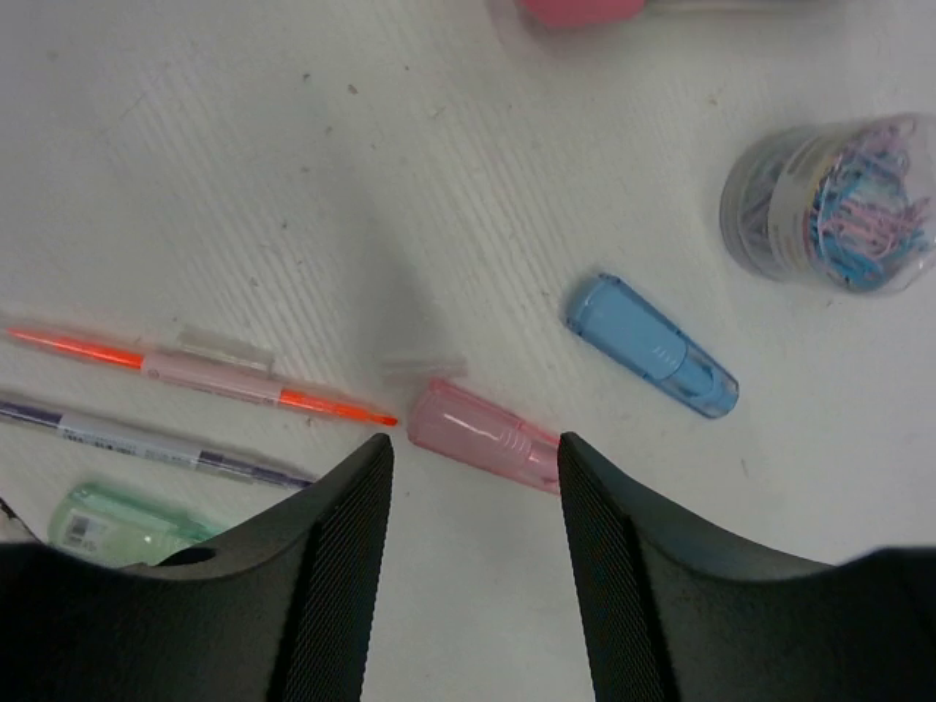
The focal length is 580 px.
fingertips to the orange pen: 123 mm
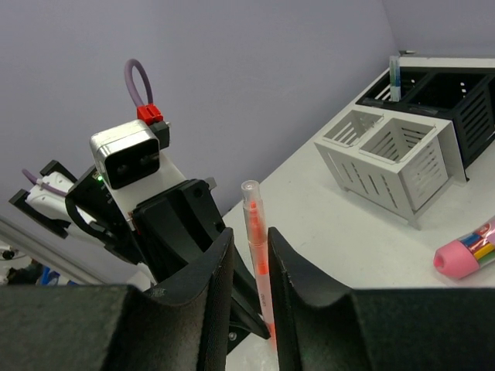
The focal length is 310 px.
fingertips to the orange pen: 35 mm
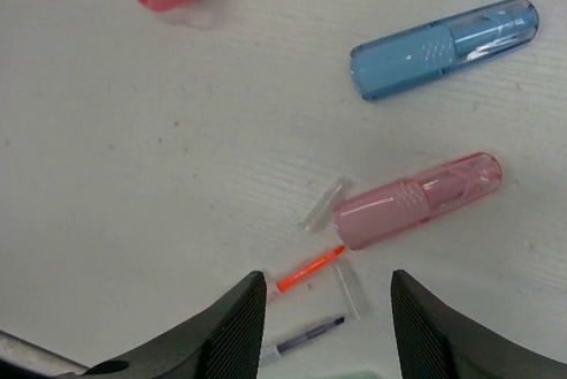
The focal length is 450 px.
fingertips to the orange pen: 104 mm
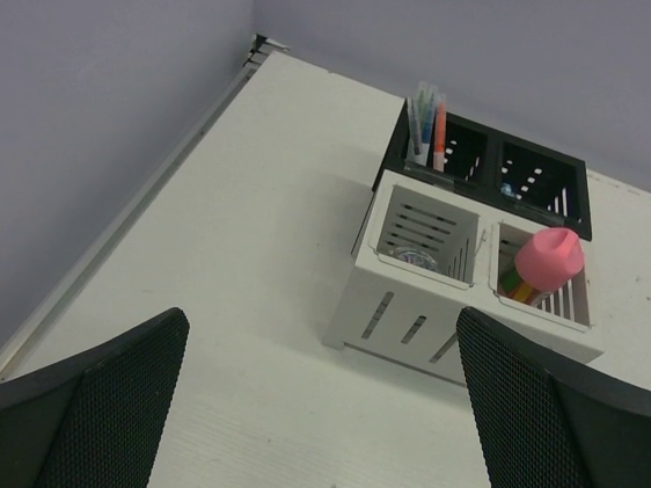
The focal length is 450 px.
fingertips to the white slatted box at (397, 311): 200 mm
